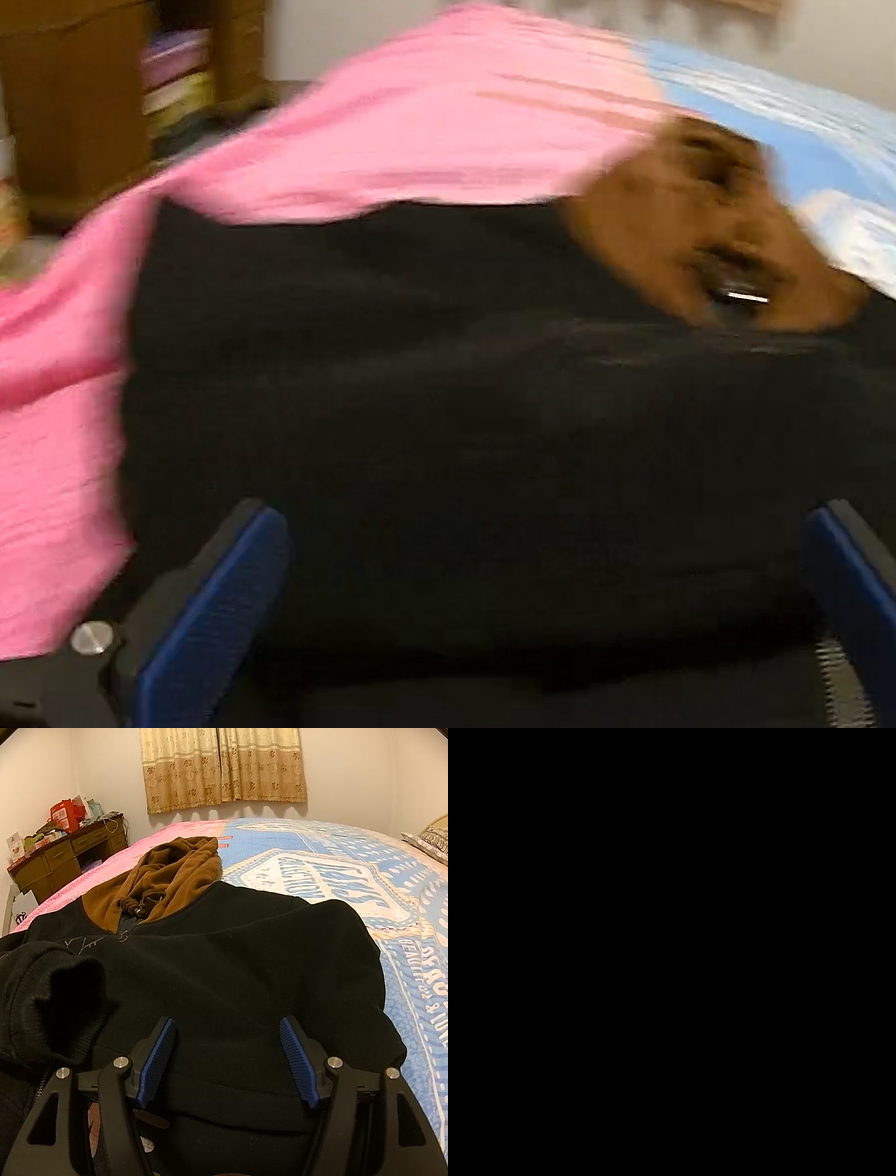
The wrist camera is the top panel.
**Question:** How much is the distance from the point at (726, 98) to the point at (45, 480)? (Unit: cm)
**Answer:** around 98.0 cm

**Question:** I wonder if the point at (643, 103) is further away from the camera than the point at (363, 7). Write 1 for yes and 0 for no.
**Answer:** 0

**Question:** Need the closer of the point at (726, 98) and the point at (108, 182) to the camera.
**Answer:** the point at (726, 98)

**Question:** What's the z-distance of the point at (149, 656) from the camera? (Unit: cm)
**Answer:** around 6.9 cm

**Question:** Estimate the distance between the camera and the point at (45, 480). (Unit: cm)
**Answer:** around 20.0 cm

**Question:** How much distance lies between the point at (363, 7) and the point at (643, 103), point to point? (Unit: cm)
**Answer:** around 161.3 cm

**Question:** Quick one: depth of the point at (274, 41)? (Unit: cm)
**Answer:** around 202.6 cm

